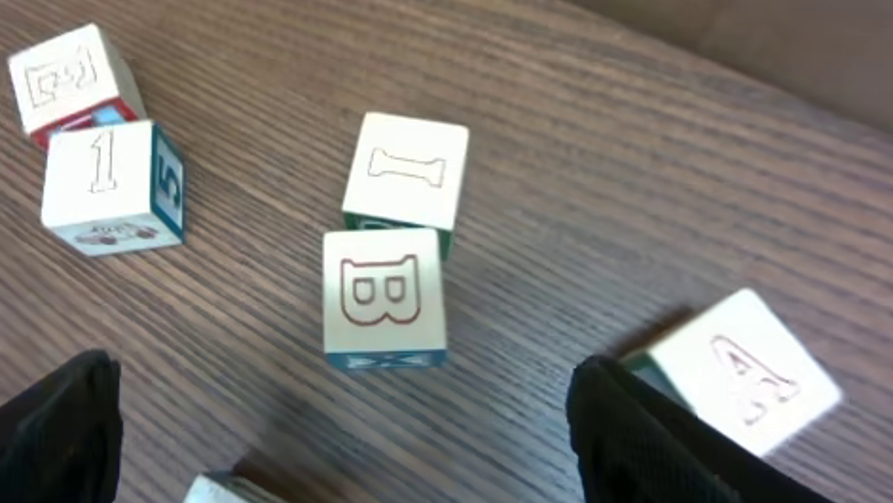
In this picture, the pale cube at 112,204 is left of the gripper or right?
left
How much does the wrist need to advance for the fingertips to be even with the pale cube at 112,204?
7.5cm
